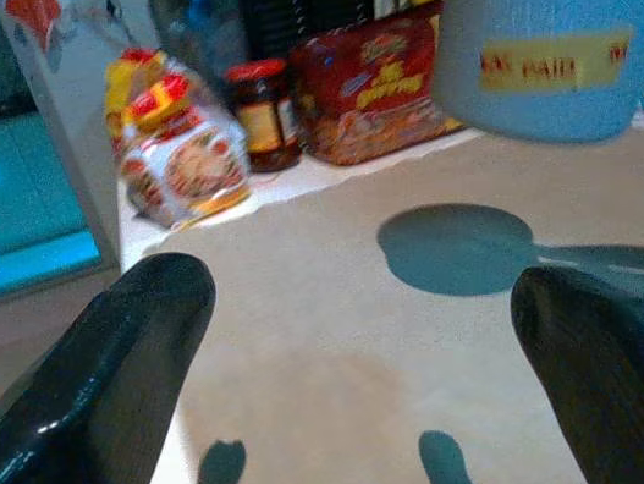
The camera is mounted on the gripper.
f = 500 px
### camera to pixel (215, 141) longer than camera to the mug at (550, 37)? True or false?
True

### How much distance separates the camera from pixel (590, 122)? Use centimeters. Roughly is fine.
Its depth is about 19 cm.

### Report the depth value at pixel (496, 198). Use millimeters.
Its depth is about 362 mm.

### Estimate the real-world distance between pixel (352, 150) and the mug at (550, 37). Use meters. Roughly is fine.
About 0.32 m, straight-line.

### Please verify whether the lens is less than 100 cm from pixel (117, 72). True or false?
True

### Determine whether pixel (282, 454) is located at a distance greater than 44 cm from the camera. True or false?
False

